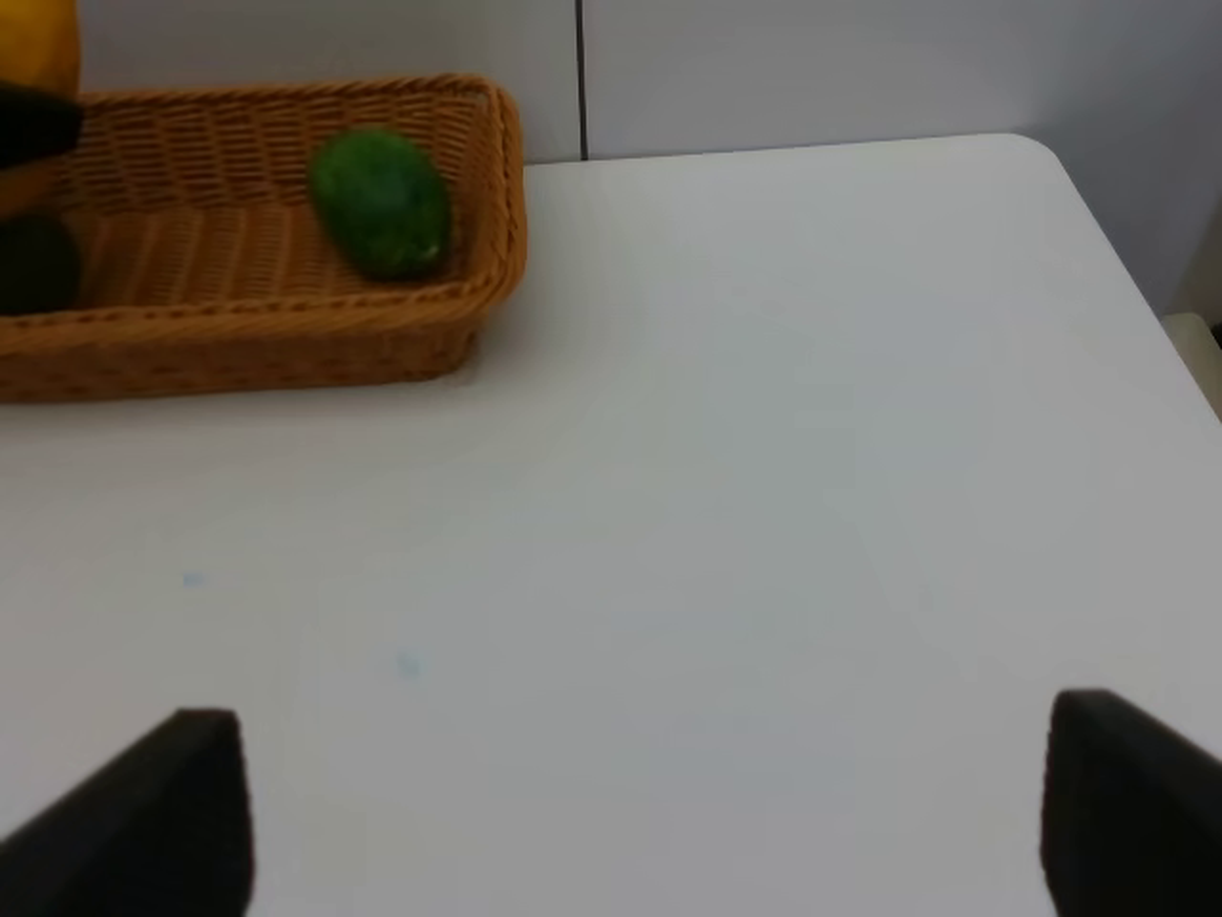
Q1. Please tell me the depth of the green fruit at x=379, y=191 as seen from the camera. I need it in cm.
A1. 55.8

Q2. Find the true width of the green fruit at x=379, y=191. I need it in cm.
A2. 6.2

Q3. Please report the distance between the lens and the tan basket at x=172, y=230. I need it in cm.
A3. 62.2

